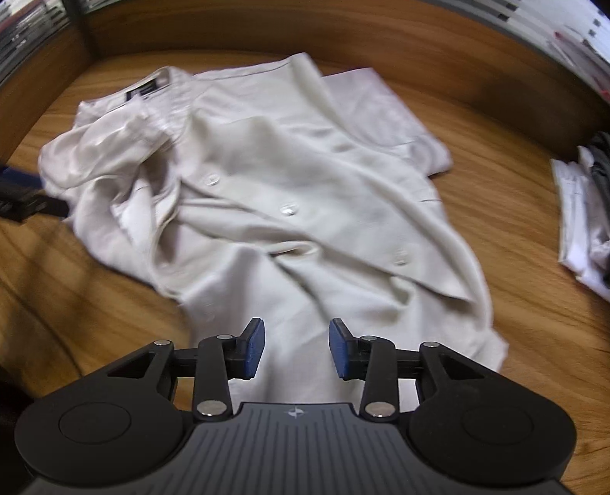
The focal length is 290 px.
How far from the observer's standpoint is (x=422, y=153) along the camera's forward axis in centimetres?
23.4

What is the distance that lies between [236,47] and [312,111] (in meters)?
0.23

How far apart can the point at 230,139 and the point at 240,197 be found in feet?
0.20

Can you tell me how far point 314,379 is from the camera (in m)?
0.16

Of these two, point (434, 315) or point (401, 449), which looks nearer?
point (401, 449)

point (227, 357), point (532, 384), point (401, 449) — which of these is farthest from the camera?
point (532, 384)

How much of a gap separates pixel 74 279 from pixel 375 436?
27.6cm

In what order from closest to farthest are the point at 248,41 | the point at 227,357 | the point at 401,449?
the point at 401,449 < the point at 227,357 < the point at 248,41

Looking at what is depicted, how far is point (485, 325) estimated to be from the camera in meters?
0.18

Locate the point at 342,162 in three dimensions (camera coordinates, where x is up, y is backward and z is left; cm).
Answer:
(6.9, -22.4, -3.1)

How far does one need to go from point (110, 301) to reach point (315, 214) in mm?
182

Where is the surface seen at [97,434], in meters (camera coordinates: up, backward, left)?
(-0.038, -0.037, 0.043)

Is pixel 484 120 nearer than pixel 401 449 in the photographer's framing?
No

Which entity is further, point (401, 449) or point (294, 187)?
point (294, 187)

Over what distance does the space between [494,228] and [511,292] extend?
0.06 metres

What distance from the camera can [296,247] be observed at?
0.20 meters

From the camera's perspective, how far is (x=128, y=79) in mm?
326

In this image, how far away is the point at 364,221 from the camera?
8.14 inches

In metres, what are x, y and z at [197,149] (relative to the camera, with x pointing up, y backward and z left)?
(0.093, -0.243, 0.100)

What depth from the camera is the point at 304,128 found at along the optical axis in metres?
0.25

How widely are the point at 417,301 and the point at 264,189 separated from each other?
144 mm

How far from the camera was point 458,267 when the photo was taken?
0.615 ft

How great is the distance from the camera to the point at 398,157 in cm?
23.3
